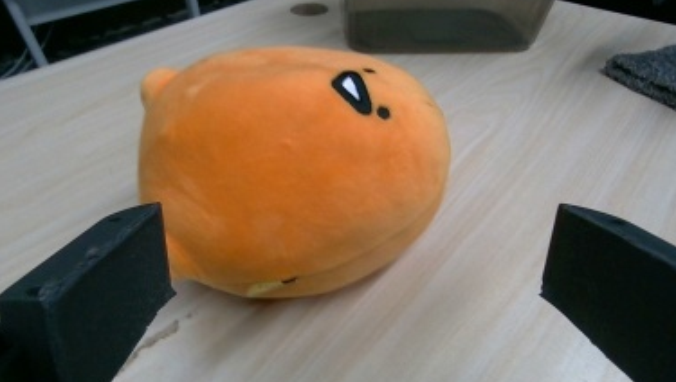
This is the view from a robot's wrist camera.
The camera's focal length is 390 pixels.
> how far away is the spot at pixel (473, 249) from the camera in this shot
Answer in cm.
Maybe 23 cm.
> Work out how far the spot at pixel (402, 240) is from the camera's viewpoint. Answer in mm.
The camera is 181 mm from the spot at pixel (402, 240).
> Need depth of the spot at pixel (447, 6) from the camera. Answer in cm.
Estimated at 37 cm.
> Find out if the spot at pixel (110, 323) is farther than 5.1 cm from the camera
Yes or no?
yes
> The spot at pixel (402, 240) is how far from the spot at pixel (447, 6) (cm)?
Roughly 28 cm.
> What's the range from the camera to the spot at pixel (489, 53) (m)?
0.41 m, roughly.
